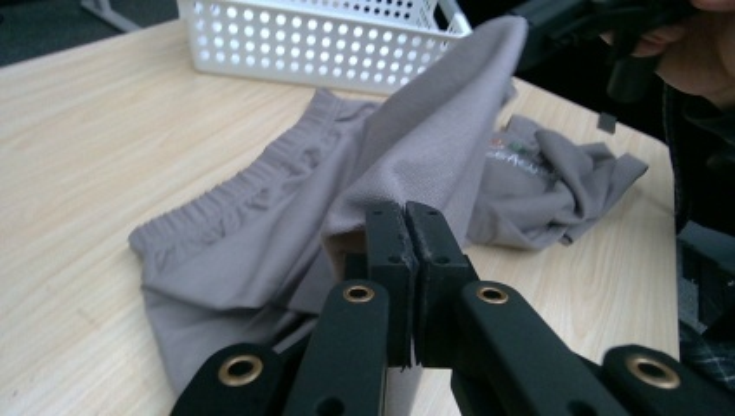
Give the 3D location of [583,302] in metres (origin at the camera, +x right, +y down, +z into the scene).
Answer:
(0.163, 0.071, 0.283)

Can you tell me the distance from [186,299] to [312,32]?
0.901 ft

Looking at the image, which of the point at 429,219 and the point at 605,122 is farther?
the point at 605,122

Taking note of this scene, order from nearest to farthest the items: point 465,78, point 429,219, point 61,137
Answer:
point 429,219, point 465,78, point 61,137

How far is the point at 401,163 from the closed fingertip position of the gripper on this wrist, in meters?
0.034

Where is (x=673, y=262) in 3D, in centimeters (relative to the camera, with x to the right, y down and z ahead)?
(27.0, 4.8, 32.9)

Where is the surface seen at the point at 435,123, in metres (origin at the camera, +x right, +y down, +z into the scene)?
(0.027, -0.034, 0.151)

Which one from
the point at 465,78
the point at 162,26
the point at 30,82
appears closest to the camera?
the point at 465,78

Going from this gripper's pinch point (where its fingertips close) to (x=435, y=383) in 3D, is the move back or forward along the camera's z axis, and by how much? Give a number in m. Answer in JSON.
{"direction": "forward", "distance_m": 0.109}

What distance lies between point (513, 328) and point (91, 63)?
0.463 m

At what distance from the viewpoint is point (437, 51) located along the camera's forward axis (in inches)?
15.30

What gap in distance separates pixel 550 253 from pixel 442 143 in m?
0.215

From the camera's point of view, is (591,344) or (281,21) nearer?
(591,344)

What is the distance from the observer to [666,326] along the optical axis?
281 millimetres

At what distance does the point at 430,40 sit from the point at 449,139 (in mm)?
275

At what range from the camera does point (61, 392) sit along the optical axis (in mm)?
187

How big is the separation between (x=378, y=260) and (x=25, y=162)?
327mm

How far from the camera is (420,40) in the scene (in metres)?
0.379

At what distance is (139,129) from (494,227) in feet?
1.005

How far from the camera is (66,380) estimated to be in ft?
0.625

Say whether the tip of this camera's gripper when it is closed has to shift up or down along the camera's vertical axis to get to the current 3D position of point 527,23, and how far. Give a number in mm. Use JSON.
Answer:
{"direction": "up", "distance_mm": 94}

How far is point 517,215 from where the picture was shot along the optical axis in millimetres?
293

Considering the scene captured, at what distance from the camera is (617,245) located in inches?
13.05

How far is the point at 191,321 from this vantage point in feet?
0.706

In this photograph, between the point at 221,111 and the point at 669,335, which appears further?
the point at 221,111

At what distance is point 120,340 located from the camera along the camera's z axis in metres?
0.207

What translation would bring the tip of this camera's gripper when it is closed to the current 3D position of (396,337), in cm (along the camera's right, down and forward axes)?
(-0.4, 1.9, -3.5)
